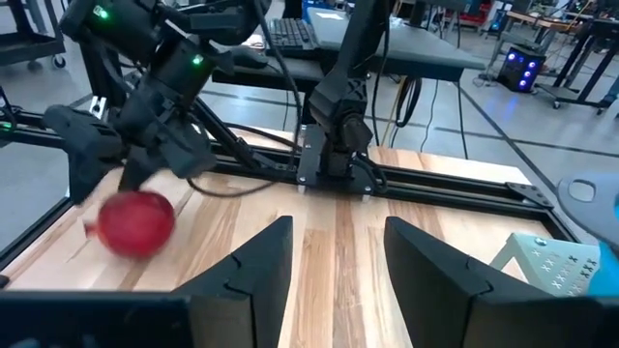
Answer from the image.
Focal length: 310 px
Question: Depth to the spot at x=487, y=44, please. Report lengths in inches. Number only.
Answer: 182.8

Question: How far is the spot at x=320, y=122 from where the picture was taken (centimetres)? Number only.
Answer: 47.5

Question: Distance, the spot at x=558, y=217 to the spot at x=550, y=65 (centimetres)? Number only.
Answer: 477.9

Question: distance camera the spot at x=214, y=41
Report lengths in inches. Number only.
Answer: 12.7

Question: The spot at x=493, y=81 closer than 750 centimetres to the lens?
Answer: Yes

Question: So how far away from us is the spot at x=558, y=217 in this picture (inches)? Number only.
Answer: 20.3

